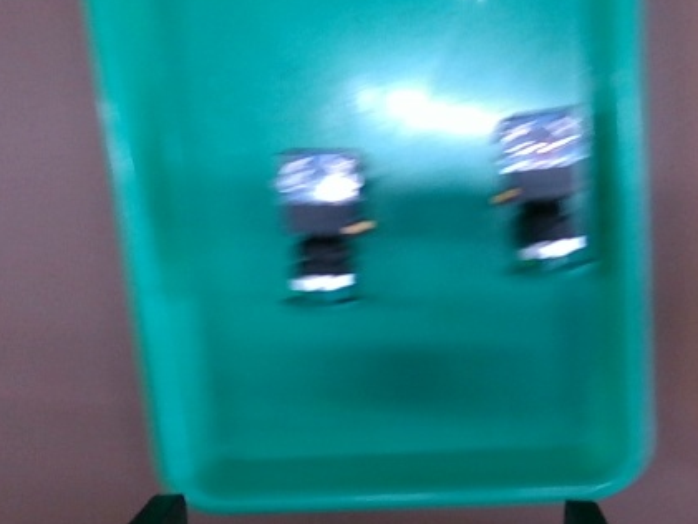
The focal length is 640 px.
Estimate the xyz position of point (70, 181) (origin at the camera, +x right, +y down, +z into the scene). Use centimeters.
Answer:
(-14.5, -4.2, 35.5)

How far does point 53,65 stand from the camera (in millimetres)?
347

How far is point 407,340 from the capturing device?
33.7 cm

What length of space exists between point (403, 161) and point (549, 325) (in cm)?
11.2

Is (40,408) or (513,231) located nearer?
(513,231)

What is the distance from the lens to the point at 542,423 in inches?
12.99

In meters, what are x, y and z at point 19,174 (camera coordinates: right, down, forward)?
(-0.172, -0.045, 0.360)

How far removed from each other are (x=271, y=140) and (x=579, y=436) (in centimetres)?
22.3

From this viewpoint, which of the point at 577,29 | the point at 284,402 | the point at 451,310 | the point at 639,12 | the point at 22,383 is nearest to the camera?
the point at 639,12

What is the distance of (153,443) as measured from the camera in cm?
34.6

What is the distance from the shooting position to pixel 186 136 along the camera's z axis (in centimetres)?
34.1

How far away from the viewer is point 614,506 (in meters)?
0.329

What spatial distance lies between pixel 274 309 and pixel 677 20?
24.5 cm

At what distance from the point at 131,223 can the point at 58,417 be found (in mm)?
132

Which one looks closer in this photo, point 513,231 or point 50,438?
point 513,231

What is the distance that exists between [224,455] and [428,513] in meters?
0.118

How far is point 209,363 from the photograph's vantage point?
0.358 m

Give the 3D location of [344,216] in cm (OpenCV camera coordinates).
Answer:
(-0.2, -2.1, 30.4)

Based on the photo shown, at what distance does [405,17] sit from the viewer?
0.312 metres

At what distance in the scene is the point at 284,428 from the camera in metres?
0.357

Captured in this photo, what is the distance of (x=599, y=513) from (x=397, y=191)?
216 millimetres

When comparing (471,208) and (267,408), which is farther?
(267,408)

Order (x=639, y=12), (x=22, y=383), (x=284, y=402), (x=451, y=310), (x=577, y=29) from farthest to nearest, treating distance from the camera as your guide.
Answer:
(x=22, y=383) > (x=284, y=402) > (x=451, y=310) > (x=577, y=29) > (x=639, y=12)
